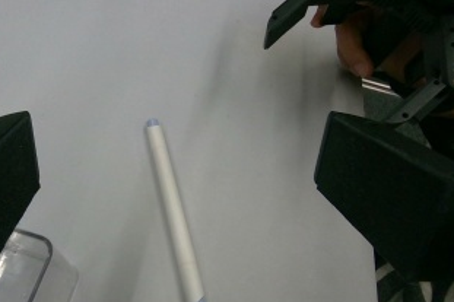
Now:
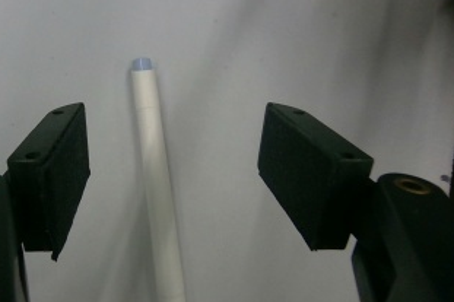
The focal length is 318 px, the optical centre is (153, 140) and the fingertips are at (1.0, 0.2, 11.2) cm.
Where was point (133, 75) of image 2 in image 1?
[147, 129]
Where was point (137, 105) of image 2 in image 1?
[152, 148]
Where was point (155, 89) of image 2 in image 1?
[162, 137]
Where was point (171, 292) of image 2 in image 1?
[186, 260]
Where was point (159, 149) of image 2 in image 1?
[169, 173]
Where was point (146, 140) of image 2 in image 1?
[160, 169]
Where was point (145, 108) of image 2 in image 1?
[157, 148]
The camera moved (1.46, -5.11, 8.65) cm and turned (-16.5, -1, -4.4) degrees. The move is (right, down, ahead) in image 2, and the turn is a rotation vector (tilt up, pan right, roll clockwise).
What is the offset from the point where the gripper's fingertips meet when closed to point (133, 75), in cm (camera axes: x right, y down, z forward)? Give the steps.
Match in image 1: (147, 129)
Lens distortion: small
Corrected for the turn = (147, 129) rotated by (16.5, 1, 4.4) degrees = (157, 34)
Disparity in y = 34 - 75 = -41 px
Pixels from centre = 34 - 140 = -106 px
Depth = (focal length * move down - pixels from centre * move ahead) / disparity = (318 * (-5.11) - (-106) * 8.65) / (-41) = (-1624.98 - (-916.9)) / (-41) = -708.08 / (-41) = 17.3 cm
Right of the camera = (x - centre x) * depth / focal length = (133 - 153) * 17.3 / 318 = -1.1 cm
Down from the camera = (y - centre y) * depth / focal length = (75 - 140) * 17.3 / 318 = -3.5 cm
From the fingertips = (right, down, depth) - fingertips = (-1.1, -3.5, 17.3) - (1.0, 0.2, 11.2) = (-2.1, -3.7, 6.1) cm
Would closing now pinch that exact spot? no
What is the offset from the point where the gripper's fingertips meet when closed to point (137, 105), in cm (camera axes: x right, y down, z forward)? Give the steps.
Match in image 1: (152, 148)
Lens distortion: small
Corrected for the turn = (152, 148) rotated by (16.5, 1, 4.4) degrees = (161, 55)
Disparity in y = 55 - 105 = -50 px
Pixels from centre = 55 - 140 = -85 px
Depth = (focal length * move down - pixels from centre * move ahead) / disparity = (318 * (-5.11) - (-85) * 8.65) / (-50) = (-1624.98 - (-735.25)) / (-50) = -889.73 / (-50) = 17.8 cm
Right of the camera = (x - centre x) * depth / focal length = (137 - 153) * 17.8 / 318 = -0.9 cm
Down from the camera = (y - centre y) * depth / focal length = (105 - 140) * 17.8 / 318 = -2.0 cm
From the fingertips = (right, down, depth) - fingertips = (-0.9, -2.0, 17.8) - (1.0, 0.2, 11.2) = (-1.9, -2.2, 6.6) cm
Would closing now pinch that exact spot? no
